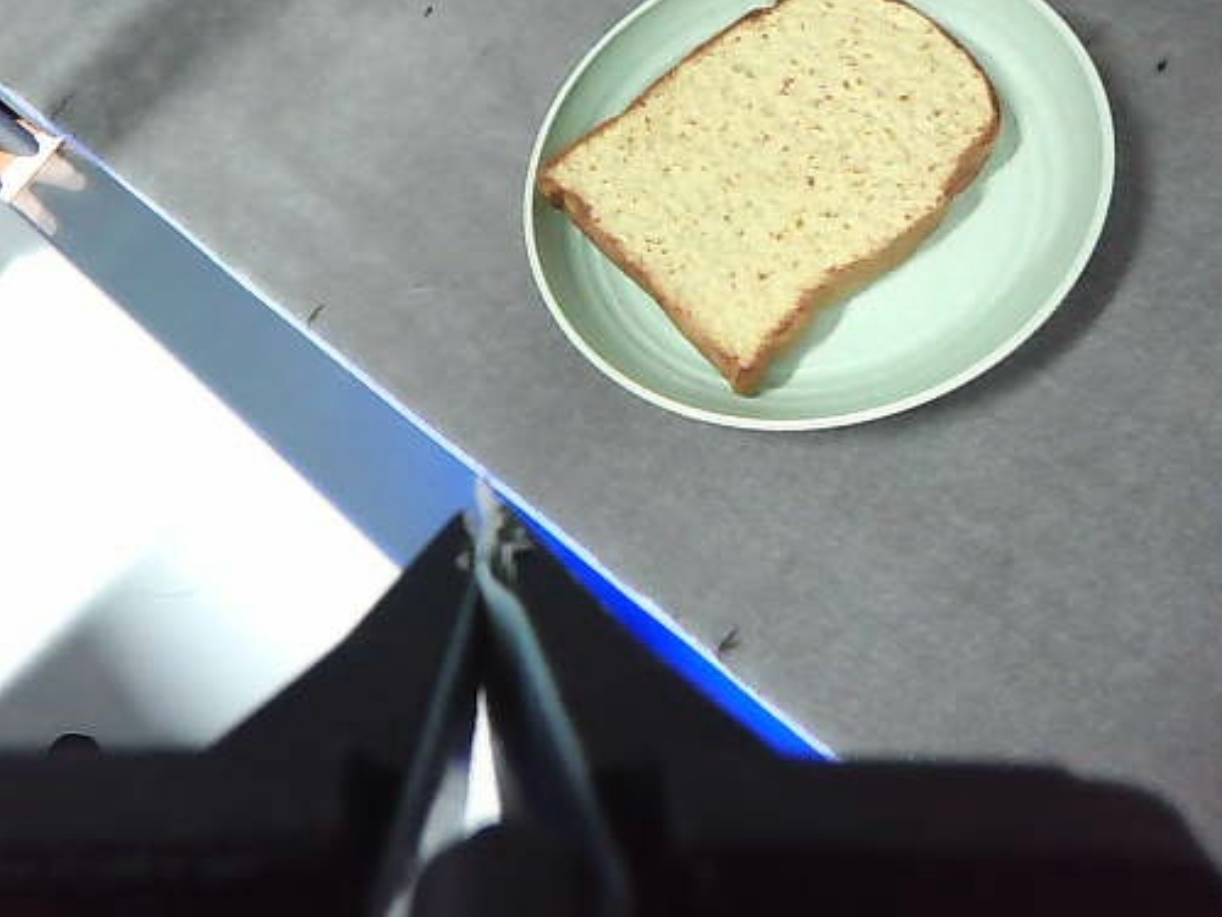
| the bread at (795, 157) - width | 13.9 cm. |
